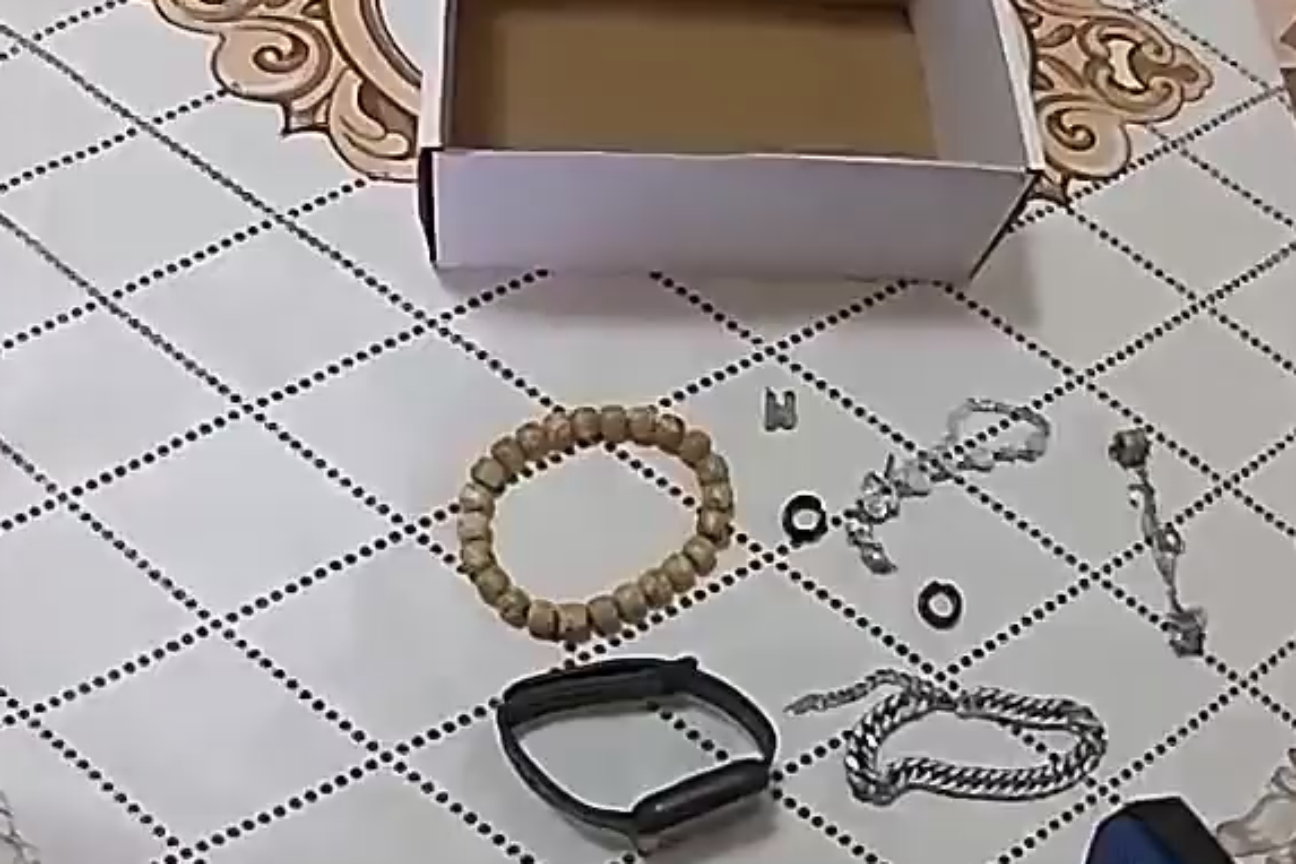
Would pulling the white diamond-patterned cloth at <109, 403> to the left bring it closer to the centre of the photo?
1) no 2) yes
1
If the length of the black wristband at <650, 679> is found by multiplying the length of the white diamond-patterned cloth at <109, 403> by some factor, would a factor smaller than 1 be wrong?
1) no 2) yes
1
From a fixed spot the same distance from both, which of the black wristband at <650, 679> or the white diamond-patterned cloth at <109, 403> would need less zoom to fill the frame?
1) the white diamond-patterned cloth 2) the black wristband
1
